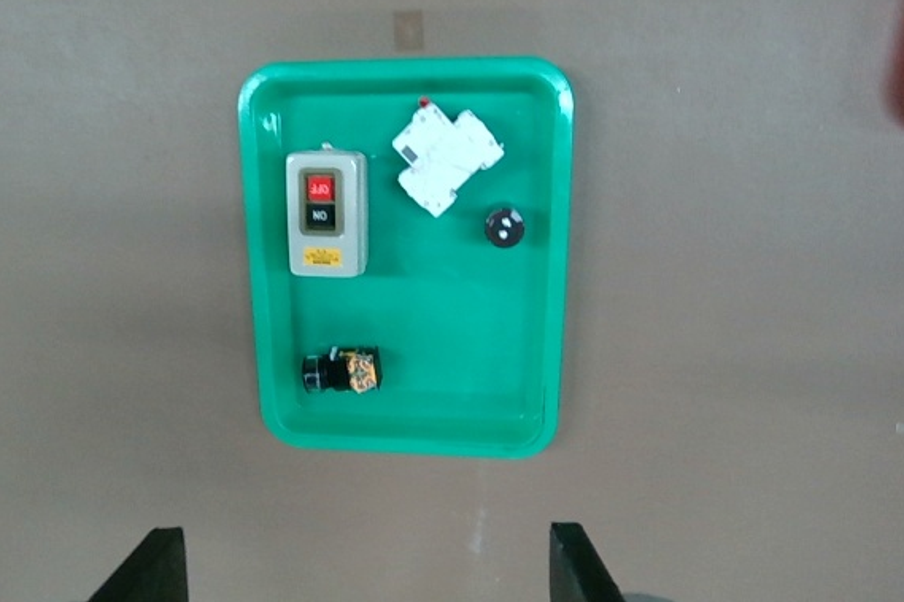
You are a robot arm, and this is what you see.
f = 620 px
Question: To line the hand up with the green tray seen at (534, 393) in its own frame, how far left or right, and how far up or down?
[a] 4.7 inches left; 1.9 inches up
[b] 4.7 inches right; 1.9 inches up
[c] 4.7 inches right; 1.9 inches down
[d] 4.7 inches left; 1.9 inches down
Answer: c

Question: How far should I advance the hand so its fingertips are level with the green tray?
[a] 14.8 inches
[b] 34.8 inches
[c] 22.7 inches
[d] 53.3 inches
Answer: a

